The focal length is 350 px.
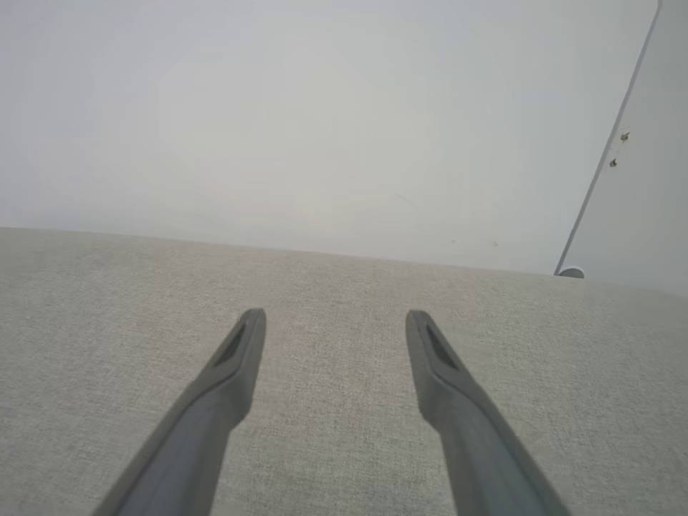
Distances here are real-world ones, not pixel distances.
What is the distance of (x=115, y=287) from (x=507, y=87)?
1.637ft

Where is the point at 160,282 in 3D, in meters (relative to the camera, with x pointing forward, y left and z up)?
(0.336, 0.178, -0.024)

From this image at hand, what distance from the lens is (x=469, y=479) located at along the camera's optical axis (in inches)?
2.57

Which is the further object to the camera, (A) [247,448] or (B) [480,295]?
(B) [480,295]

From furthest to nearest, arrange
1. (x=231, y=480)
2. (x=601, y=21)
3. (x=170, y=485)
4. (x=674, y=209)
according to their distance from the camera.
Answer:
(x=674, y=209) → (x=601, y=21) → (x=231, y=480) → (x=170, y=485)

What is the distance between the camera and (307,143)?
0.494 m

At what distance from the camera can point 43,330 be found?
0.271m

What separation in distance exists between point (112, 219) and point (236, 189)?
0.762 ft

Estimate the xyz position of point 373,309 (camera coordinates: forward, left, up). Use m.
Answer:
(0.309, -0.025, -0.046)

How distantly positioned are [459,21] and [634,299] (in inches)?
14.16

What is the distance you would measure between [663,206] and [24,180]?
100.8 cm

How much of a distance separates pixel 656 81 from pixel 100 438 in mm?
694

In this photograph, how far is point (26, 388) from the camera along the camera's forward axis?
224 millimetres

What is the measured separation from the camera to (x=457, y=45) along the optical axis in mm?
425

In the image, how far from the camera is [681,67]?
444mm

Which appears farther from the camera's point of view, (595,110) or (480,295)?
(595,110)

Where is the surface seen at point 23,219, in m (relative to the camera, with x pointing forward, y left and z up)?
(0.587, 0.567, 0.068)

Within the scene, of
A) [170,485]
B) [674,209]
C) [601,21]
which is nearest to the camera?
[170,485]

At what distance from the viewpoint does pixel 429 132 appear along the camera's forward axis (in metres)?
0.474

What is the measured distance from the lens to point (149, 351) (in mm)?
254

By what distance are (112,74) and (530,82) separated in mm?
555

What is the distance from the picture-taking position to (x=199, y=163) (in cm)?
52.1

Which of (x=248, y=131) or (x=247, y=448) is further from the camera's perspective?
(x=248, y=131)
